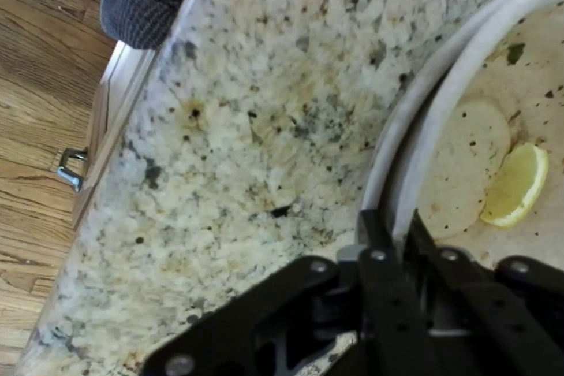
[INFO] true length of the lemon wedge at pixel (515, 185): 2.1 in
[INFO] the lemon wedge at pixel (515, 185) camera depth: 10.4 in
